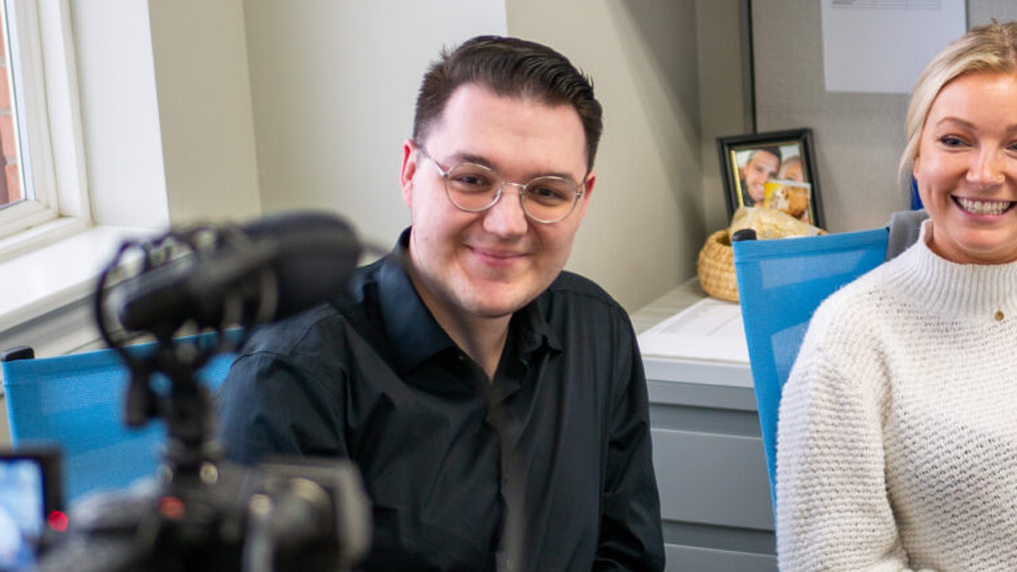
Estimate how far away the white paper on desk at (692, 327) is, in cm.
241.0
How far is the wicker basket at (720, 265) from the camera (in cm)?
263.9
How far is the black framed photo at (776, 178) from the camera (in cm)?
270.3
